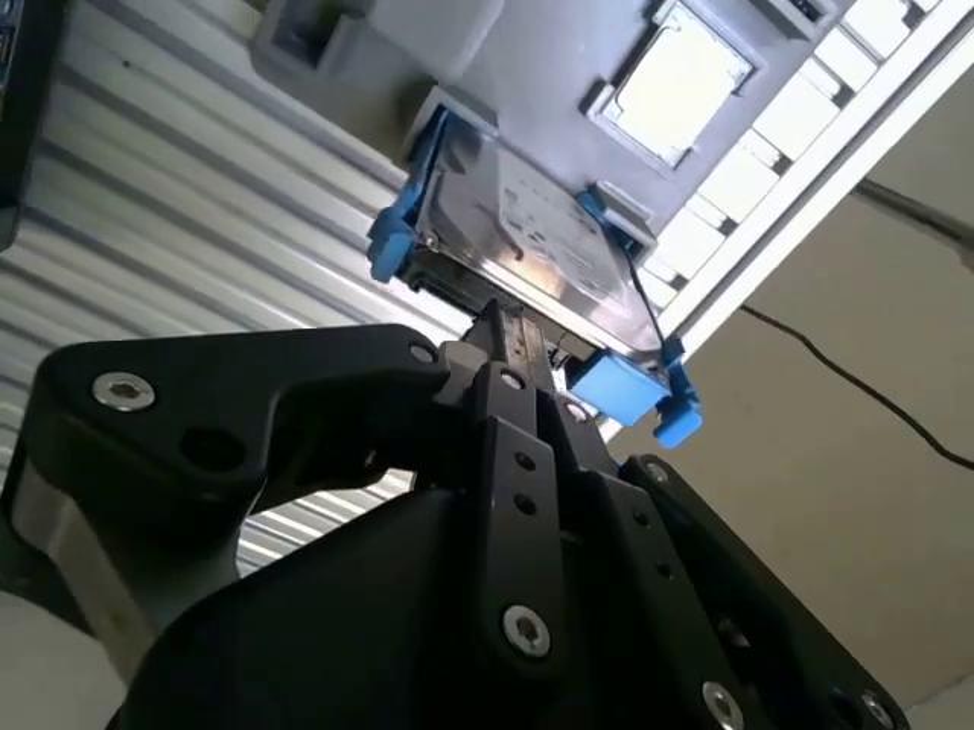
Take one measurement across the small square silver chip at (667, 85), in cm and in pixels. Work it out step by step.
Physical size ≈ 4.4 cm
Endpoints: (636, 62), (711, 117)
Size in the image = √((711 - 636)² + (117 - 62)²) = 93 px
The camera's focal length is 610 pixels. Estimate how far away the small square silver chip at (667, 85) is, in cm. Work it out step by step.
Depth = focal length · physical size / size in the image = 610 · 4.4 / 93 = 28.9 cm
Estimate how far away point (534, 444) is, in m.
0.101
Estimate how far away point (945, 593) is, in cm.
192.6
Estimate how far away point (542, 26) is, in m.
0.272
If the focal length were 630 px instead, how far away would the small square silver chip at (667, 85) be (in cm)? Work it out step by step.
Depth = focal length · physical size / size in the image = 630 · 4.4 / 93 = 29.8 cm
